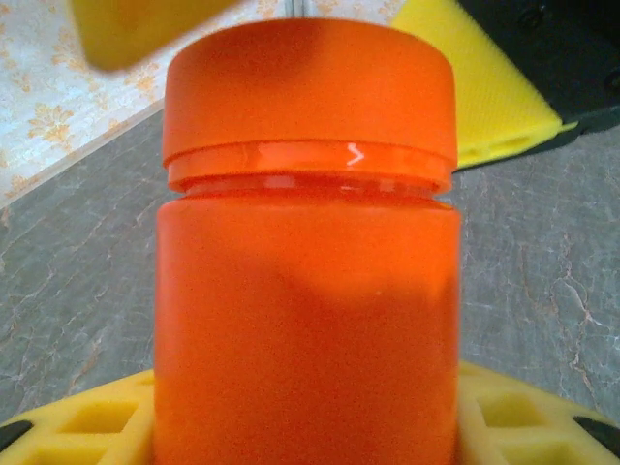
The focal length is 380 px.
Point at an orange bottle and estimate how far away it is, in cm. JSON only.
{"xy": [308, 246], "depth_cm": 5.2}
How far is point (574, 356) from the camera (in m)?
0.283
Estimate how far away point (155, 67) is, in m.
0.563
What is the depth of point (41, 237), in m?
0.400
